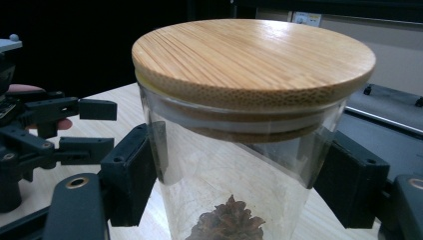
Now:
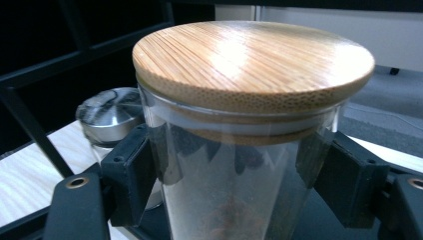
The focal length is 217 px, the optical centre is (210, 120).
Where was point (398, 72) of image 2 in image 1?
out of view
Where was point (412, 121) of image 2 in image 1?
out of view
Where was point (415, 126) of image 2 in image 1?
out of view
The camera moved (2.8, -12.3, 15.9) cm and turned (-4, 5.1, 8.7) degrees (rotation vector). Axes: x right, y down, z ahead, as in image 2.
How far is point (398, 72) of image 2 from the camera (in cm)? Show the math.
Same point in image 1: out of view, so can't triangulate
Depth by eye ≈ 184.6 cm
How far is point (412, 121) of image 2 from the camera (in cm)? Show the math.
Same point in image 1: out of view, so can't triangulate
Depth by eye ≈ 134.8 cm
